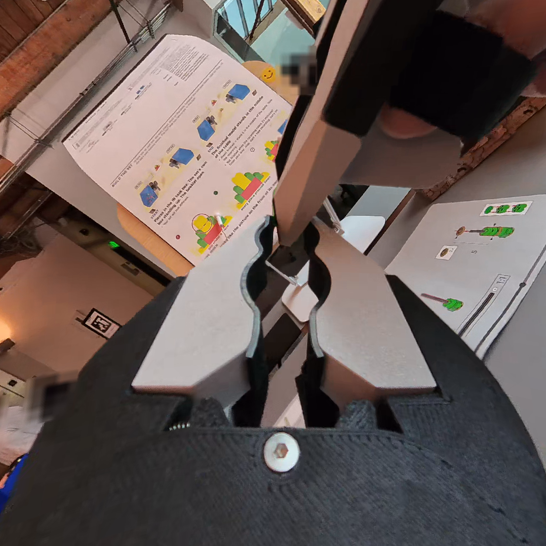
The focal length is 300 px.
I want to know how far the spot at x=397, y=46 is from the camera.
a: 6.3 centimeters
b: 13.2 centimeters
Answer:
a
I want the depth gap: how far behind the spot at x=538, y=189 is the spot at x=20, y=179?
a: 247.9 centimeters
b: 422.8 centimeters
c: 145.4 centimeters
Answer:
b
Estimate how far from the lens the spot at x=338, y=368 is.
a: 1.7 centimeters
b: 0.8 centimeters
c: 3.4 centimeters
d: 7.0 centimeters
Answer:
d
